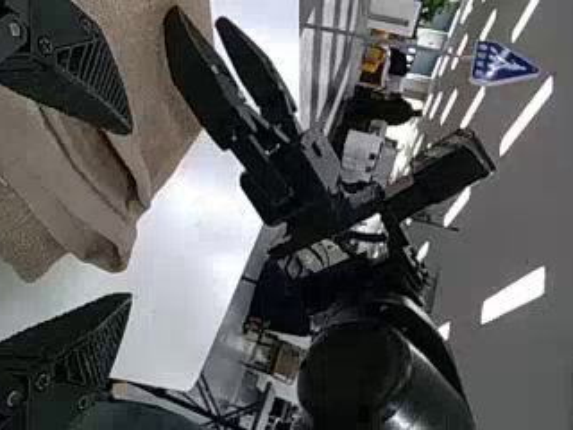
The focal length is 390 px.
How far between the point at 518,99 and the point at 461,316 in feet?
9.416

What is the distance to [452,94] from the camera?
8.003m

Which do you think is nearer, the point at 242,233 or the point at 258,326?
the point at 242,233

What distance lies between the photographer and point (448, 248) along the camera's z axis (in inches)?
243.98

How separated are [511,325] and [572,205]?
128.2 centimetres

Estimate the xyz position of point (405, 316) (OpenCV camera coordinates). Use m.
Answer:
(0.087, 0.074, 0.286)

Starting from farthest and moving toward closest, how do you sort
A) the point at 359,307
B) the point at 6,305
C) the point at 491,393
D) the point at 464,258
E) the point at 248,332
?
the point at 464,258, the point at 248,332, the point at 491,393, the point at 359,307, the point at 6,305

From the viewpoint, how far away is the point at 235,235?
67.8 centimetres

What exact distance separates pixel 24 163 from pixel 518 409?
425.0 centimetres

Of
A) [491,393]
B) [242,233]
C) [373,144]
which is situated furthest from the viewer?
[373,144]

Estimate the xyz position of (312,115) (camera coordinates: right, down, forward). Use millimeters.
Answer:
(353, -1365, 5330)

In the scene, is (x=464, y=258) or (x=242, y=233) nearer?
(x=242, y=233)

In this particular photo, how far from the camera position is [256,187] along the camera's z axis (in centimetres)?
27.8

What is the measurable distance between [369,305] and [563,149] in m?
4.415

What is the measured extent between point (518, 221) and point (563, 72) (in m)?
1.646

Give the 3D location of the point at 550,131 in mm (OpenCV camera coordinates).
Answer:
(2775, -877, 4100)

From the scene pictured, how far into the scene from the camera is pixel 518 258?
4.056m

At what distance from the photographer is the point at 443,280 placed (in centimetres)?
607.7

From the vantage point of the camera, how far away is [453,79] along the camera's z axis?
8138 mm

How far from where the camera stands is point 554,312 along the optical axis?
330.1 cm

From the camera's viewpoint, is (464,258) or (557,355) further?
(464,258)

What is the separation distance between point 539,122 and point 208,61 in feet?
16.796

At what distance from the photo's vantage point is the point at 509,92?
525.6 cm
